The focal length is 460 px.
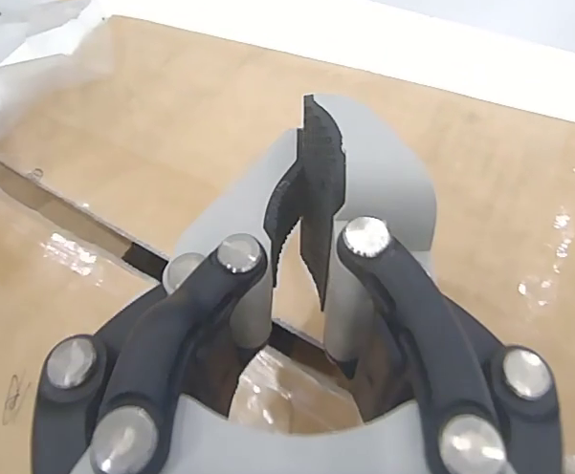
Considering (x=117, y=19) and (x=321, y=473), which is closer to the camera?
(x=321, y=473)

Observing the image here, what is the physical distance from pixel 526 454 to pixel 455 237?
0.103m

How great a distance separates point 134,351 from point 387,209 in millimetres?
53

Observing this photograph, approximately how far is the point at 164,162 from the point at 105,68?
89mm

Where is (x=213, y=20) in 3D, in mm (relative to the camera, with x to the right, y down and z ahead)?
(-91, -246, 495)

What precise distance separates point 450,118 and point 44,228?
0.186 meters

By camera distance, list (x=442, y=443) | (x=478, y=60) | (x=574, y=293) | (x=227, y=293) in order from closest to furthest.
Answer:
1. (x=442, y=443)
2. (x=227, y=293)
3. (x=574, y=293)
4. (x=478, y=60)

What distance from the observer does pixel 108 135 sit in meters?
0.233

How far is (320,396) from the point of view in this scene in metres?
0.161

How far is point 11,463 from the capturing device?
18.1 cm

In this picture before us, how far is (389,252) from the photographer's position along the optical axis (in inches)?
3.39

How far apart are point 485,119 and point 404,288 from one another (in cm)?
12.6

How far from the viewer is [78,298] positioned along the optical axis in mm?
198

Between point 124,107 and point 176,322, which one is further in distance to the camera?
point 124,107

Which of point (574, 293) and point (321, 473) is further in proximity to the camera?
point (574, 293)

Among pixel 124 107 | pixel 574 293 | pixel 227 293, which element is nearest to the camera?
pixel 227 293

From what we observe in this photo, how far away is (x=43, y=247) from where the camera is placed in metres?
0.212

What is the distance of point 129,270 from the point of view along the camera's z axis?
0.197 m

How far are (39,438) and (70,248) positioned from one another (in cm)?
15.1

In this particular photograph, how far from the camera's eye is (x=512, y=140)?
17.0 centimetres

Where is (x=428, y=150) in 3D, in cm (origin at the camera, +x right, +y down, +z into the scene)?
(5.5, -3.4, 17.9)

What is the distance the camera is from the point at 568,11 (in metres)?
1.068

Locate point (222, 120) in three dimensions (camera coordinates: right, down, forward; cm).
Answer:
(-3.3, -5.5, 21.7)
